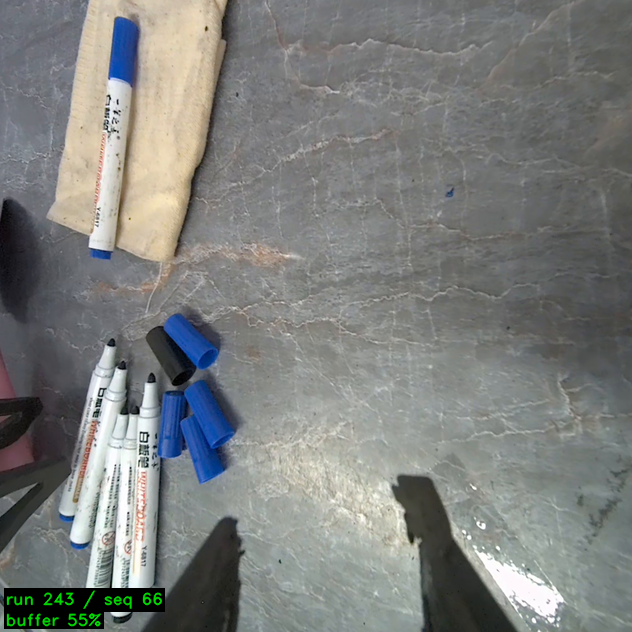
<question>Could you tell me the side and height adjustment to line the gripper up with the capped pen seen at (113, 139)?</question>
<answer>0.129 metres to the left / 0.057 metres up</answer>
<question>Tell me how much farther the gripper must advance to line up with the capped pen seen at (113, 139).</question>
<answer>approximately 0.210 metres</answer>
